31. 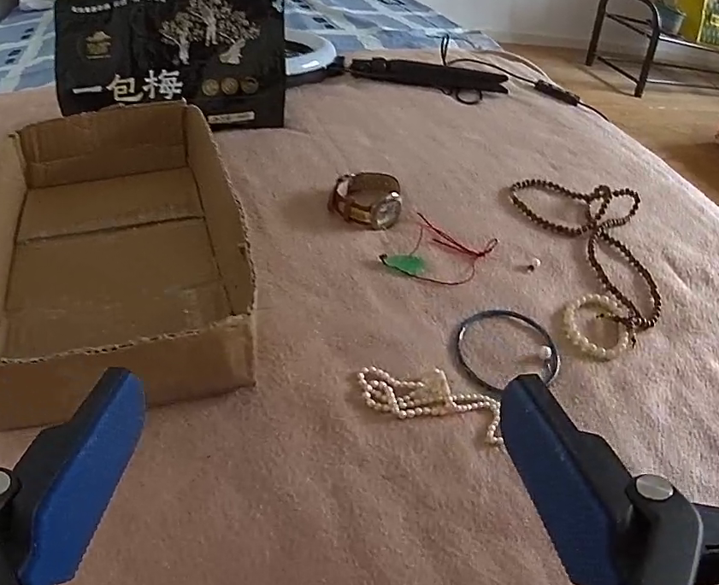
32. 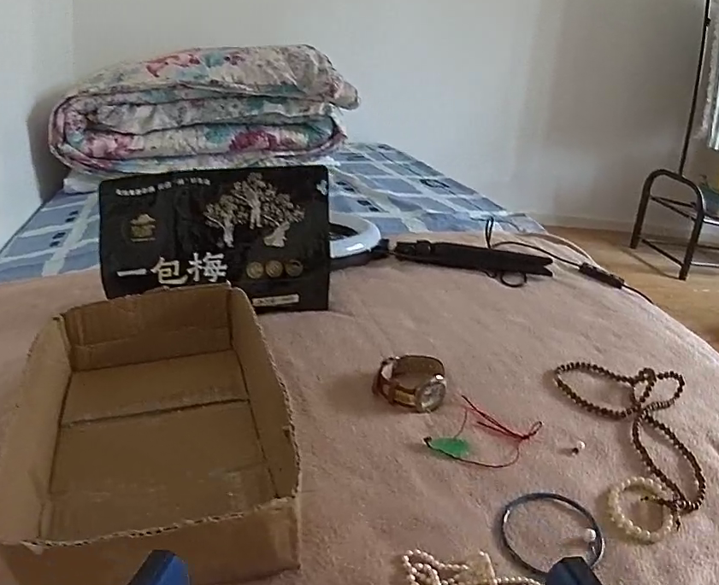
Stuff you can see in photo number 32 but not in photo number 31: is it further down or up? Up.
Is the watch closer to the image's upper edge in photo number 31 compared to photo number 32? Yes.
